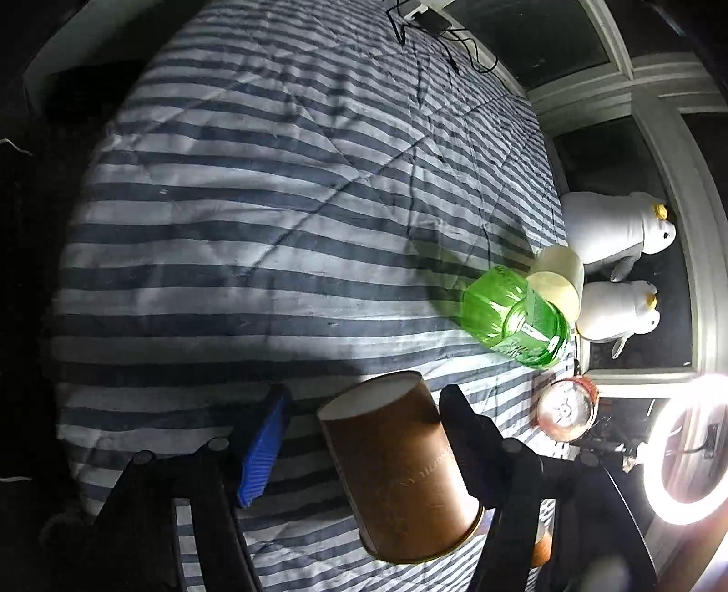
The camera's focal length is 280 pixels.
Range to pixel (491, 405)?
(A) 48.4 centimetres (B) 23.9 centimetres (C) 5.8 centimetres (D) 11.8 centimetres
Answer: (B) 23.9 centimetres
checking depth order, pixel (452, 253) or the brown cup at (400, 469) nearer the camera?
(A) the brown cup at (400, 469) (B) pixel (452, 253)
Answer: (A) the brown cup at (400, 469)
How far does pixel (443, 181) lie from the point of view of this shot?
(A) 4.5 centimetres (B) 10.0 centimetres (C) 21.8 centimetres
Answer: (C) 21.8 centimetres
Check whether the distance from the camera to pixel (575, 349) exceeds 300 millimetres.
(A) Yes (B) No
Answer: (A) Yes
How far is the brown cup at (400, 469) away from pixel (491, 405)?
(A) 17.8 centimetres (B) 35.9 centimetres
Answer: (A) 17.8 centimetres
